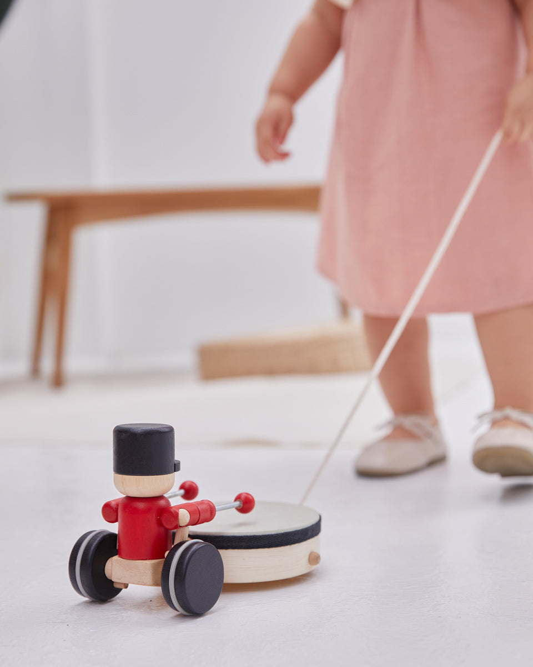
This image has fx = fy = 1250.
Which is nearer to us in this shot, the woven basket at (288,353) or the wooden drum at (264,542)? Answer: It's the wooden drum.
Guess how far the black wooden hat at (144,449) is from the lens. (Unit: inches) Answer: 38.1 inches, roughly.
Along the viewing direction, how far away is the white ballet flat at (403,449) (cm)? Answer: About 149.2 centimetres.
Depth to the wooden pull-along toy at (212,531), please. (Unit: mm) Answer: Close to 1030 millimetres.
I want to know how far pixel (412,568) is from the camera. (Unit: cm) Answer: Close to 109.2 centimetres.
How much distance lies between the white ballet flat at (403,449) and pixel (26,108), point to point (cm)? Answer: About 255.0 centimetres, straight-line.
